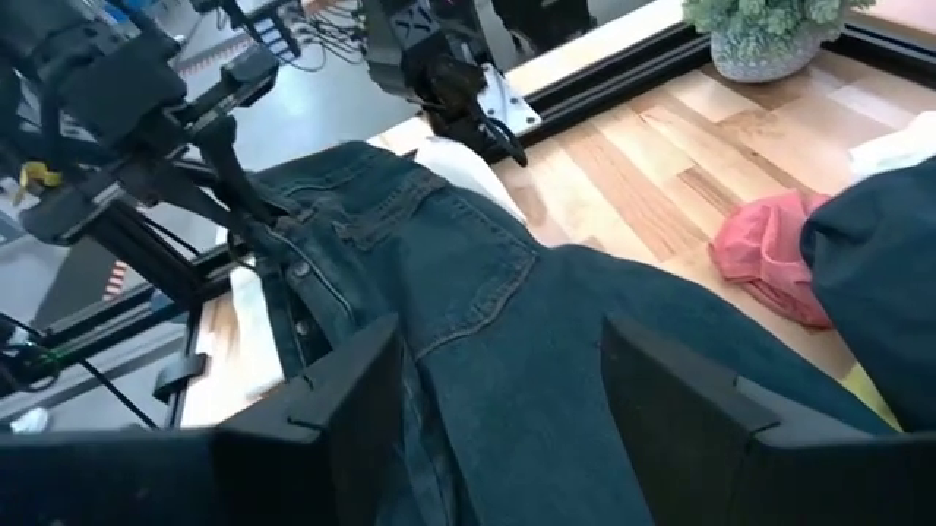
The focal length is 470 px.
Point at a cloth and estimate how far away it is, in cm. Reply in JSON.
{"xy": [755, 243], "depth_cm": 31.5}
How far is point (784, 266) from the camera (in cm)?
29.0
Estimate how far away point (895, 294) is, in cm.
21.8
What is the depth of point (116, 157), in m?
0.292
